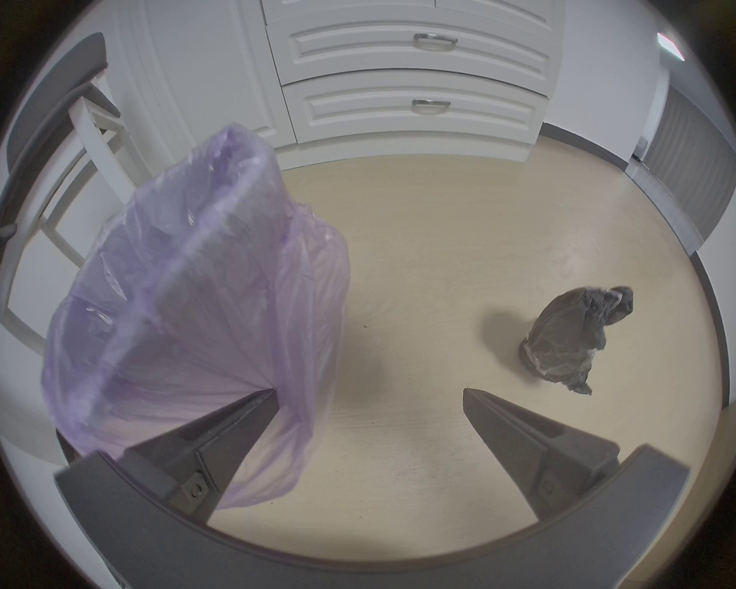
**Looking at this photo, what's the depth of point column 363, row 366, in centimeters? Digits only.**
25.9

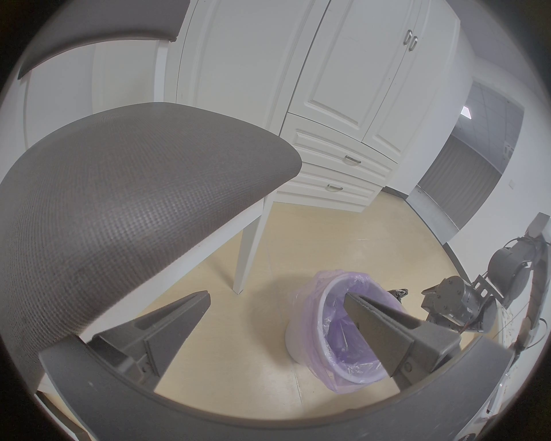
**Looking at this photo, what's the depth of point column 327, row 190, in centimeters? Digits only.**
80.6

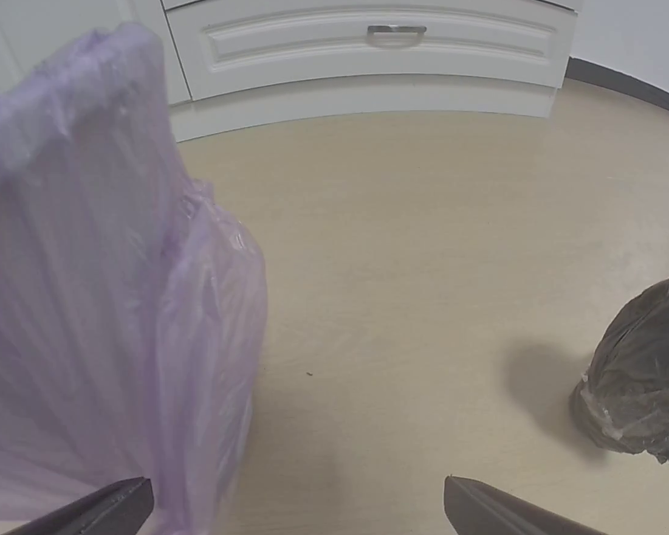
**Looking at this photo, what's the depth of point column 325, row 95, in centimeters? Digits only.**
61.7

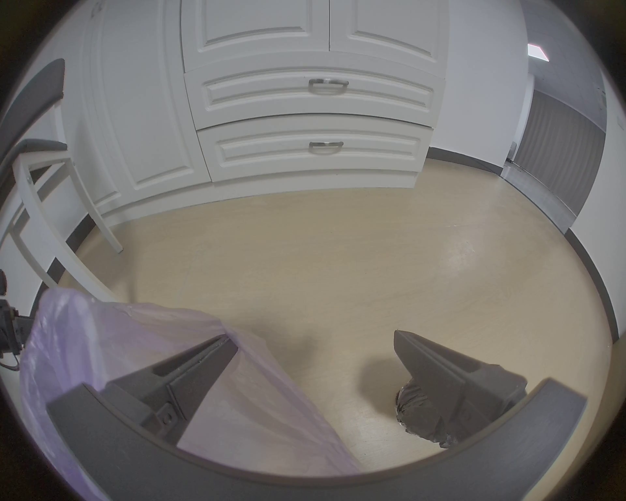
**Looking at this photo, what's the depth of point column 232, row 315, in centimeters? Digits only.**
28.9

